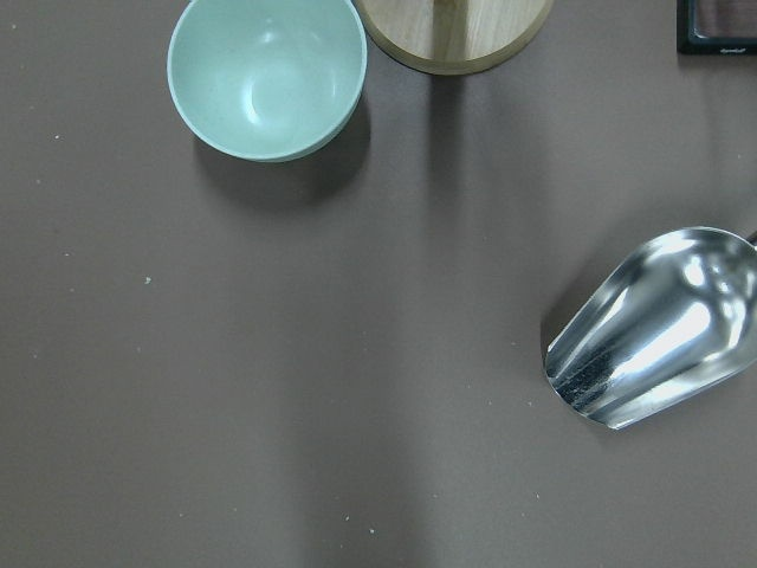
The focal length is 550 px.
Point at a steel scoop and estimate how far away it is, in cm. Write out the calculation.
Position in the image: (666, 328)
Endpoints: (625, 260), (692, 394)
Apparent span = √((692 - 625)² + (394 - 260)²) = 150 px
Real span ≈ 9.6 cm
Depth = focal length × real span / apparent span = 550 × 9.6 / 150 = 35.2 cm
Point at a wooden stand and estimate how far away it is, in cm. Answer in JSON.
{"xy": [434, 36], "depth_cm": 39.7}
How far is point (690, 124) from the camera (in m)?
0.386
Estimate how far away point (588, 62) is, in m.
0.396
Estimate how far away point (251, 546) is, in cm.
39.2
